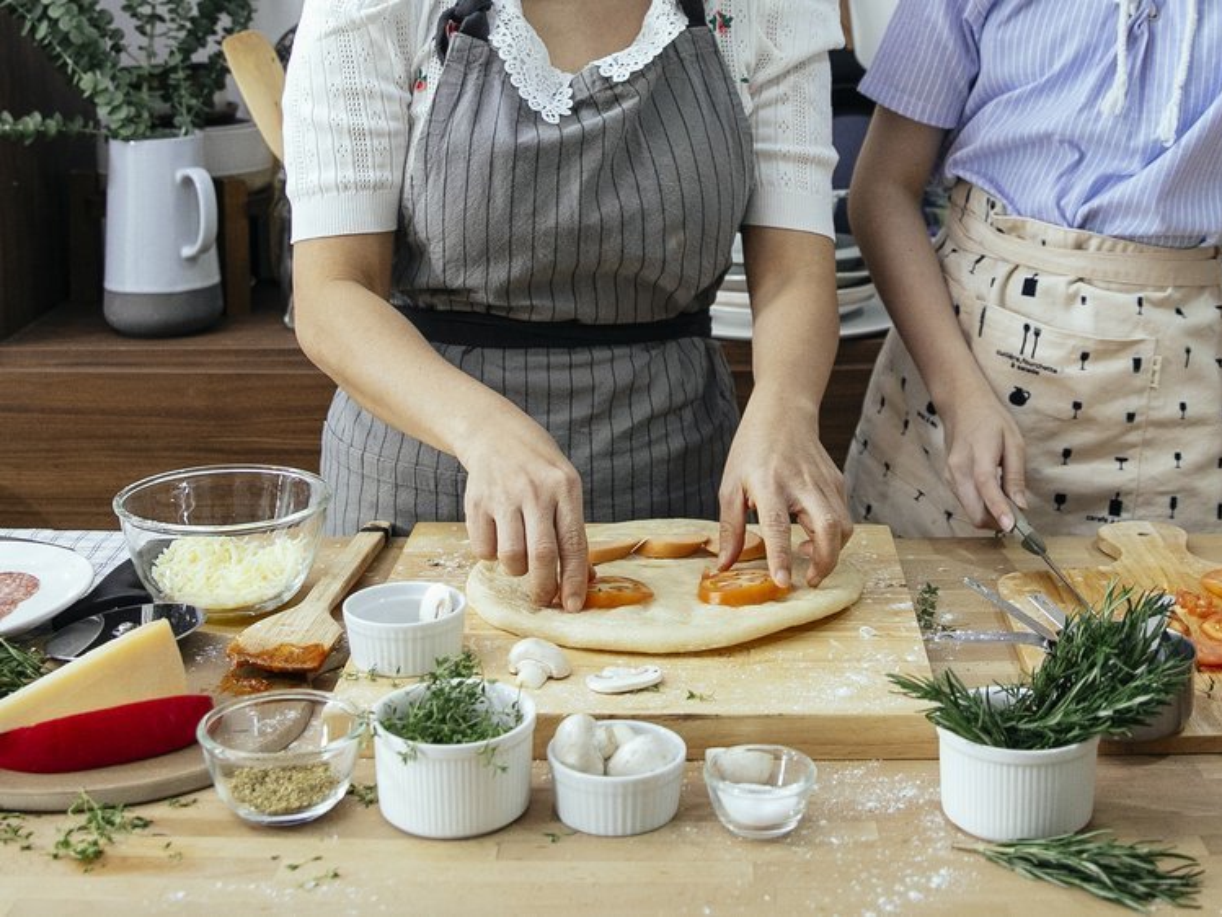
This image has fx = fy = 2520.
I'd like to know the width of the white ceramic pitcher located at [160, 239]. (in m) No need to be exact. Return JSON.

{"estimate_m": 0.1}

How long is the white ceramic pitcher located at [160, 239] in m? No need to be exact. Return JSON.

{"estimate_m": 0.2}

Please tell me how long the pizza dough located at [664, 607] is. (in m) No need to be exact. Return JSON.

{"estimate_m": 0.3}

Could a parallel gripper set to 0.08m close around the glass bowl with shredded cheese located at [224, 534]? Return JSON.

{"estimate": false}

